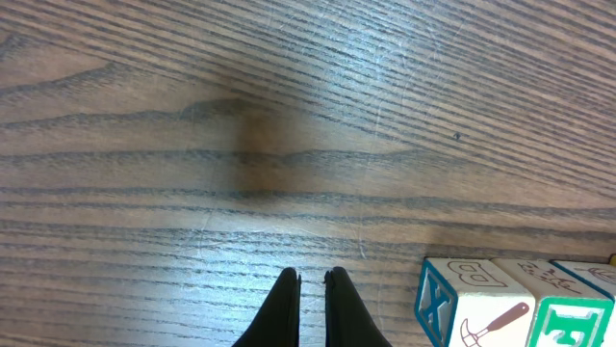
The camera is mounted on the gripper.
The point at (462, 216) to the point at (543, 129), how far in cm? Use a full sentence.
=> From the point at (462, 216) to the point at (543, 129) it is 4.9 cm.
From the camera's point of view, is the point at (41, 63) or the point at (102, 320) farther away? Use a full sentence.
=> Of the two, the point at (102, 320) and the point at (41, 63), the farther is the point at (102, 320).
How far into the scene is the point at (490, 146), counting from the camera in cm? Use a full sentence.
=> Measured from the camera, the point at (490, 146) is 13.0 cm away.
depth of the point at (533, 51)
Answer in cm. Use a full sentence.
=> The distance between the lens and the point at (533, 51) is 12.4 cm.
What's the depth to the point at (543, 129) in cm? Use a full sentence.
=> The point at (543, 129) lies at roughly 13.1 cm from the camera.
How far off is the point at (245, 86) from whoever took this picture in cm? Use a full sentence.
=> From the viewpoint of this photo, the point at (245, 86) is 11.8 cm away.
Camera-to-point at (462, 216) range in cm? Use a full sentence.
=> The distance between the camera and the point at (462, 216) comes out to 13.6 cm.
